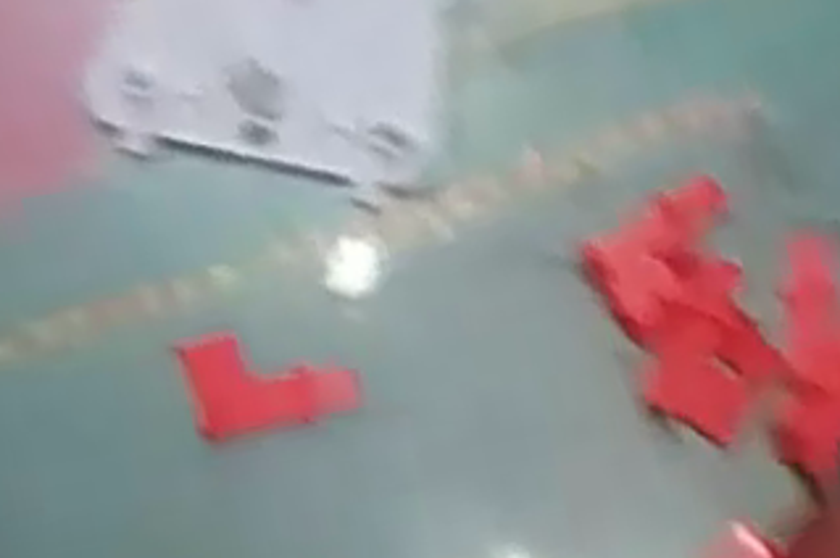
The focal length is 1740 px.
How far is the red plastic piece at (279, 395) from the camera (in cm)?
39.7
